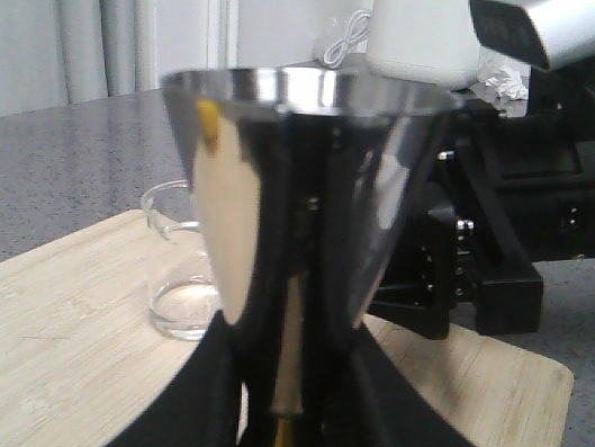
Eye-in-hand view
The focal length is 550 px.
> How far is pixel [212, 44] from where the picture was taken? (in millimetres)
862 mm
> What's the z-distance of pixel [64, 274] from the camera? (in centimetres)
29.6 cm
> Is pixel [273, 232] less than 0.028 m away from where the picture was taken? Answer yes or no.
no
